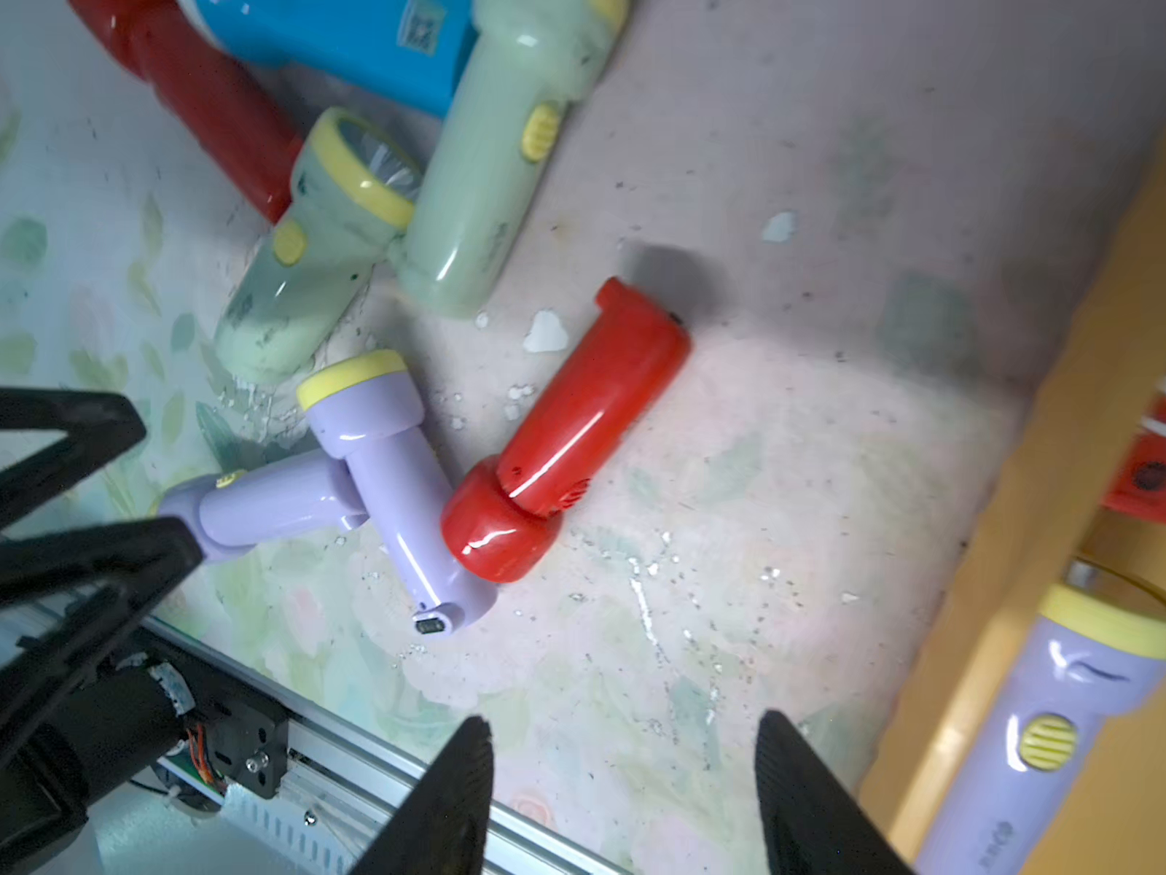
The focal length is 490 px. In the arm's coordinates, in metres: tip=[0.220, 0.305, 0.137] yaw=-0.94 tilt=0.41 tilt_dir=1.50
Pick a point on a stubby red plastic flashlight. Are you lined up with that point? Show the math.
Stubby red plastic flashlight: at (500, 523)
Where the gripper would land: (702, 517)
Gap right in the image ≈ -0.073 m
Gap up in the image ≈ 0.003 m
Image right, in the arm's axes = (cos(yaw), sin(yaw)) = (cos(-0.94), sin(-0.94)) = (0.590, -0.808)
Image up, in the arm's axes = (-sin(yaw), cos(yaw)) = (0.808, 0.590)
Move = gap right × image right + gap up × image up = -0.073 × (0.590, -0.808) + 0.003 × (0.808, 0.590) = (-0.041, 0.061) m
Goal = tip + move = (0.220, 0.305) + (-0.041, 0.061) = (0.179, 0.366) m
Length of the move = √((-0.041)² + 0.061²) = 0.073 m
Lined up (within 0.02 m)? 0.073 ≥ 0.02, so no
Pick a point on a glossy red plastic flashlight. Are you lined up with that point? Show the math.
Glossy red plastic flashlight: at (204, 86)
Where the gripper would land: (702, 517)
Gap right in the image ≈ -0.204 m
Gap up in the image ≈ 0.163 m
Image right, in the arm's axes = (cos(yaw), sin(yaw)) = (cos(-0.94), sin(-0.94)) = (0.590, -0.808)
Image up, in the arm's axes = (-sin(yaw), cos(yaw)) = (0.808, 0.590)
Move = gap right × image right + gap up × image up = -0.204 × (0.590, -0.808) + 0.163 × (0.808, 0.590) = (0.011, 0.261) m
Goal = tip + move = (0.220, 0.305) + (0.011, 0.261) = (0.231, 0.566) m
Length of the move = √(0.011² + 0.261²) = 0.261 m
Lined up (within 0.02 m)? 0.261 ≥ 0.02, so no
